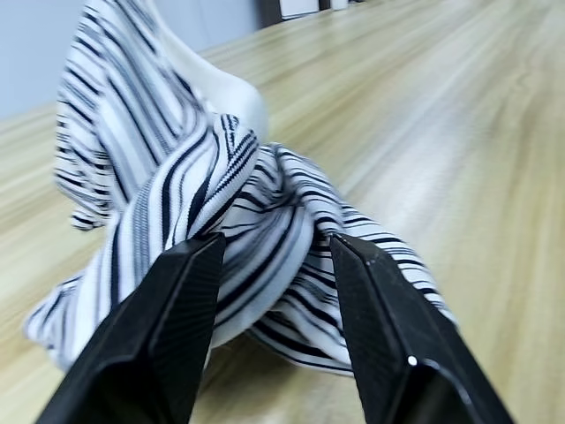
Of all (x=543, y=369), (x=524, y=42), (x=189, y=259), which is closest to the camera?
(x=189, y=259)

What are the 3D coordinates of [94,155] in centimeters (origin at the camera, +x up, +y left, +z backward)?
(4.1, 10.8, -15.2)

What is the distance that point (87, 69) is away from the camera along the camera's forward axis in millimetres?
147

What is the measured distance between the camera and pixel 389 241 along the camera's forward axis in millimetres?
147

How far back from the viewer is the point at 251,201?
0.118 m

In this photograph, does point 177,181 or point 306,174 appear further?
point 306,174

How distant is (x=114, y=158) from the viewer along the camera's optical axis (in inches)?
5.86

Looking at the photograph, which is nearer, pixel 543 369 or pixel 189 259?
pixel 189 259

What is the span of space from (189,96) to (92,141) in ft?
0.203

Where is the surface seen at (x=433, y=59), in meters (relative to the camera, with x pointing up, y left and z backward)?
(0.255, -0.226, -0.407)

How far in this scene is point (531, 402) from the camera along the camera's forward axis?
0.091m

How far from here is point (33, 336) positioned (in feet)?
0.467

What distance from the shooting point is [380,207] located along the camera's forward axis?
0.590 ft

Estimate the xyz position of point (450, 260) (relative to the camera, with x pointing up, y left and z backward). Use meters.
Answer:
(-0.017, -0.087, -0.140)

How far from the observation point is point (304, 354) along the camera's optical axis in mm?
115

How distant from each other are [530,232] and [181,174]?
0.591 ft

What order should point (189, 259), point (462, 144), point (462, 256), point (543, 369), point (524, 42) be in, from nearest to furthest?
point (189, 259) < point (543, 369) < point (462, 256) < point (462, 144) < point (524, 42)

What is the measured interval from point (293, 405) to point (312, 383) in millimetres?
11

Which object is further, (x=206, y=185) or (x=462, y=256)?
(x=462, y=256)

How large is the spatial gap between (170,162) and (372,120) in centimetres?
23.5

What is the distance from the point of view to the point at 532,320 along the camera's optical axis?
111 millimetres

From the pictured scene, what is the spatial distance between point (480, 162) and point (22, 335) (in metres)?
0.319

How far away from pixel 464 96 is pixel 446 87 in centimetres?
3.8
